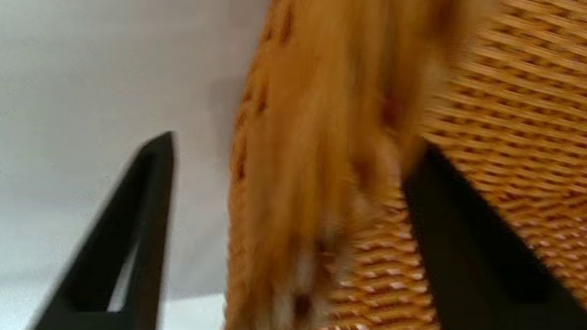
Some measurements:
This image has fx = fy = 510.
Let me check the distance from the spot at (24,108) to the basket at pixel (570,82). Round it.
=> About 0.21 meters.
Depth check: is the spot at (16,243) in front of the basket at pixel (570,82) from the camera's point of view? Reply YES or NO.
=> YES.
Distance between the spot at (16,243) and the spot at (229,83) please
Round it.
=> About 0.09 meters.
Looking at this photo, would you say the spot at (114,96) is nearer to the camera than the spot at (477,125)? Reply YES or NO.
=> YES.
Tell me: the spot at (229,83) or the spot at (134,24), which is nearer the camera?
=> The spot at (134,24).
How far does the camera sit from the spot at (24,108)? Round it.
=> About 0.14 meters.
